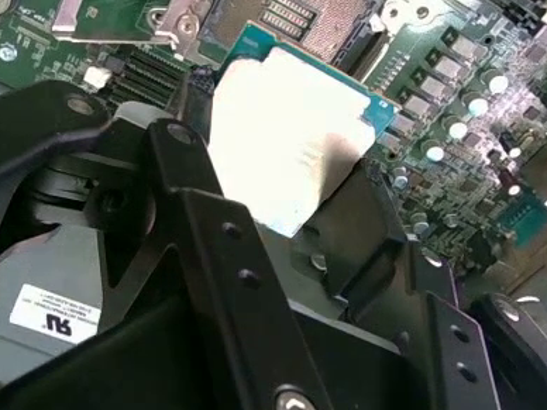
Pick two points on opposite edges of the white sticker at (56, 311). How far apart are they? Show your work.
Physical span ≈ 1.4 cm
Edges: (49, 334), (62, 295)
Span in the image = √((62 − 49)² + (334 − 295)²) = 41 px
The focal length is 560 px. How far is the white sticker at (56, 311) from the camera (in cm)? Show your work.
Depth = focal length × physical span ÷ span in the image = 560 × 1.4 ÷ 41 = 19.1 cm
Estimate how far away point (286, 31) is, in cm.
23.3
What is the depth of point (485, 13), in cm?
22.7
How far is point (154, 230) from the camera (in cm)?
9.7
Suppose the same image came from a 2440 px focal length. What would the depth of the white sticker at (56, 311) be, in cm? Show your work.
Depth = focal length × physical span ÷ span in the image = 2440 × 1.4 ÷ 41 = 83.3 cm
